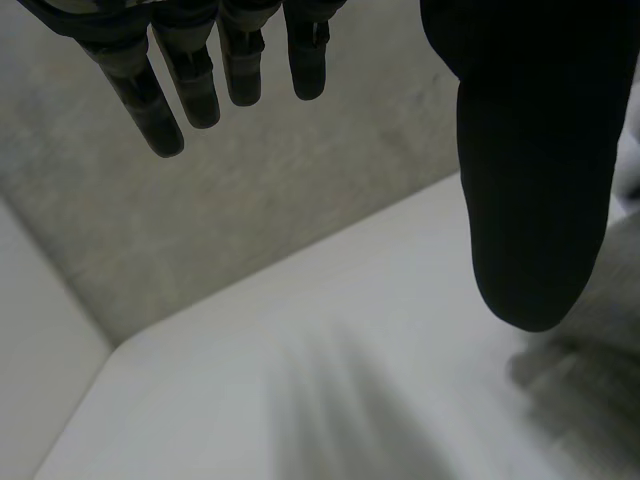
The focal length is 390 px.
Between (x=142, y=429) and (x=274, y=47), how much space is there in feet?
1.82

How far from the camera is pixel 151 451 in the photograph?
0.37 meters

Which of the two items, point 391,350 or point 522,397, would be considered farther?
point 391,350

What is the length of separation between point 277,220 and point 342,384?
0.40m

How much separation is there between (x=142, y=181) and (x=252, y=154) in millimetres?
182

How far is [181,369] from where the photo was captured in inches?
19.41

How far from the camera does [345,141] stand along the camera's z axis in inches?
26.30

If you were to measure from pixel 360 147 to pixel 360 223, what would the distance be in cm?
13.1

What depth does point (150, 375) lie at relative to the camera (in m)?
0.52

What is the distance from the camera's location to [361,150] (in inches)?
26.64

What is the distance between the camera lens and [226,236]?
0.68 meters

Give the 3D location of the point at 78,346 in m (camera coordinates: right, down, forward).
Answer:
(-0.371, 0.158, 0.596)

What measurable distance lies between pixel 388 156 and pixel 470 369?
1.560 feet

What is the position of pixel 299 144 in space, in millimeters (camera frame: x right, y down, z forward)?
(-36, -165, 656)

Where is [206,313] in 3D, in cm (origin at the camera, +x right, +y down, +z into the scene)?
(-18.4, 11.3, 63.1)

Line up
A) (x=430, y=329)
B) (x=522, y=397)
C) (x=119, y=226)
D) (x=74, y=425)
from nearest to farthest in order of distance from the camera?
(x=522, y=397) → (x=430, y=329) → (x=74, y=425) → (x=119, y=226)

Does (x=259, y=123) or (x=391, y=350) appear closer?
(x=391, y=350)

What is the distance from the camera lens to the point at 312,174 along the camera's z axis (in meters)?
0.67

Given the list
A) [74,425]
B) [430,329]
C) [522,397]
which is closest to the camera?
[522,397]

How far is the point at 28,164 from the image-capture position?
0.60m

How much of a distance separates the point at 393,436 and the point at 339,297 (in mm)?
222

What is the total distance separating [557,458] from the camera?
20.0 cm

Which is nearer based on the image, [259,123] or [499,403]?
[499,403]
